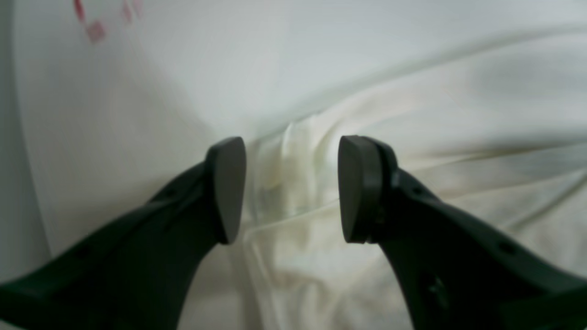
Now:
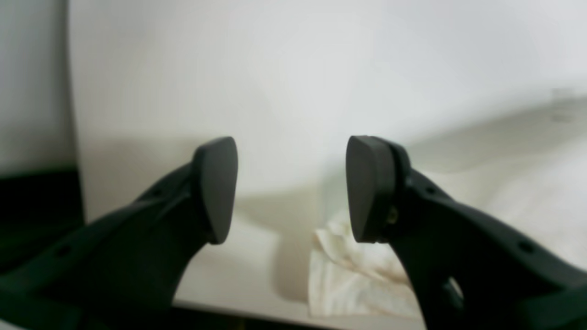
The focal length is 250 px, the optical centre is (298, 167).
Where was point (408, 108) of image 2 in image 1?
[299, 135]
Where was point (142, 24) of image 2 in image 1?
[73, 122]
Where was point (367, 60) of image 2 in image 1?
[253, 103]
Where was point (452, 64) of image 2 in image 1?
[322, 86]
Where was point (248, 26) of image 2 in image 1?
[153, 101]
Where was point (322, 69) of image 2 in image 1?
[220, 121]
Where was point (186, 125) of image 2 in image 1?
[125, 200]
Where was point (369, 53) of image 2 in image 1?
[253, 96]
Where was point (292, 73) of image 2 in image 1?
[198, 131]
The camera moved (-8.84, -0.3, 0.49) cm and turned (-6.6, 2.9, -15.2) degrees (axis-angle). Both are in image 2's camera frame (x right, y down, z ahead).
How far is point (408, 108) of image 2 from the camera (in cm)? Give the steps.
Same point in image 1: (299, 135)
Lens distortion: small
Corrected for the turn = (299, 135) rotated by (6.6, -2.9, 15.2) degrees = (299, 105)
Shift in x = 299 − 408 = -109 px
Pixels from centre = 299 − 298 = 1 px
Depth = (focal length × move right − pixels from centre × move ahead) / shift = (250 × (-8.84) − 1 × 0.49) / (-109) = (-2210 − 0.49) / (-109) = -2210.49 / (-109) = 20.3 cm
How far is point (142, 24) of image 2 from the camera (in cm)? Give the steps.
Same point in image 1: (73, 122)
Lens distortion: small
Corrected for the turn = (73, 122) rotated by (6.6, -2.9, 15.2) degrees = (64, 23)
Shift in x = 64 − 142 = -78 px
Pixels from centre = 64 − 298 = -234 px
Depth = (focal length × move right − pixels from centre × move ahead) / shift = (250 × (-8.84) − (-234) × 0.49) / (-78) = (-2210 − (-114.66)) / (-78) = -2095.34 / (-78) = 26.9 cm
